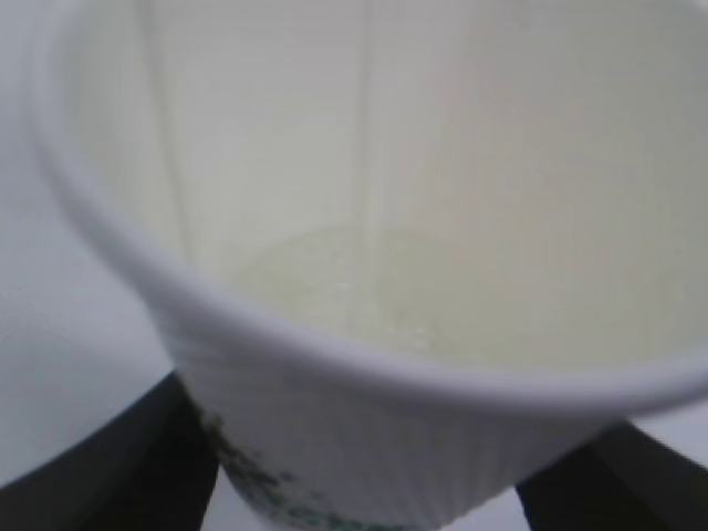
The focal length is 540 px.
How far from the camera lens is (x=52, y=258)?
10.03 inches

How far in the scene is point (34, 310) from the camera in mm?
234

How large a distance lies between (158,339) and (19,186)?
5.66 inches

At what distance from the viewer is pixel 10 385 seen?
20.8cm

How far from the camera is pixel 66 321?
0.758 feet

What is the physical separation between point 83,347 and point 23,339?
25 mm

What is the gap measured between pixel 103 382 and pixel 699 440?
23.7 centimetres

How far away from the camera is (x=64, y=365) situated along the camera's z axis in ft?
0.711

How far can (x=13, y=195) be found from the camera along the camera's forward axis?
11.12 inches

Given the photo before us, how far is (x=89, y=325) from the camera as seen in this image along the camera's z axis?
23.0 cm

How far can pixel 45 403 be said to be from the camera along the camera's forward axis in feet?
0.672

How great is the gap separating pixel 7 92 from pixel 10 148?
6.5 centimetres

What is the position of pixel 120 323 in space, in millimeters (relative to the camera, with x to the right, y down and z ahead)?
(-99, 32, 233)

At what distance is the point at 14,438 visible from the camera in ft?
0.638

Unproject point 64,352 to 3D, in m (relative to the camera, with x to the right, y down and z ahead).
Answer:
(-0.116, 0.042, 0.221)

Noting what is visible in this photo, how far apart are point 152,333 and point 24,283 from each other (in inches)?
2.56

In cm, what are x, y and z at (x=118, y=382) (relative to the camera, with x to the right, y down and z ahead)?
(-9.2, 5.2, 21.4)
